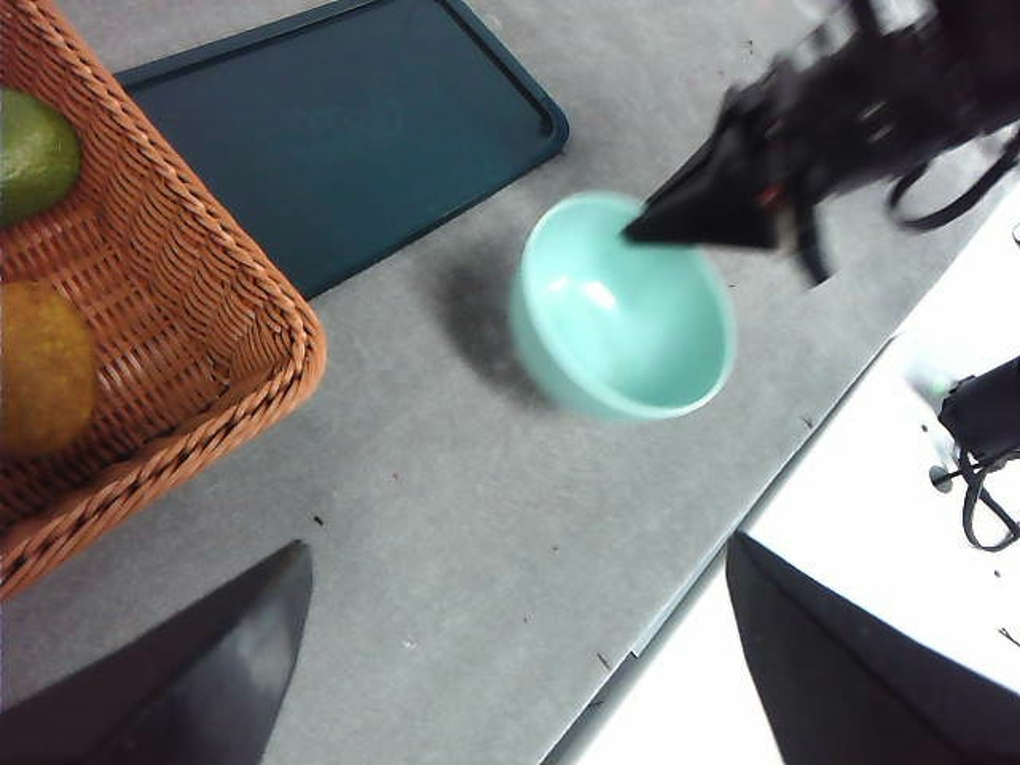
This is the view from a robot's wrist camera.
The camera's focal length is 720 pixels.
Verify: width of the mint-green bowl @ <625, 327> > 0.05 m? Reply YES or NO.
YES.

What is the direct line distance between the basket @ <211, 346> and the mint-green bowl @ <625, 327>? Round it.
roughly 23 cm

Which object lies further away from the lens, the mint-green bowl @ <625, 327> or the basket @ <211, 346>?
The mint-green bowl, it's more distant.

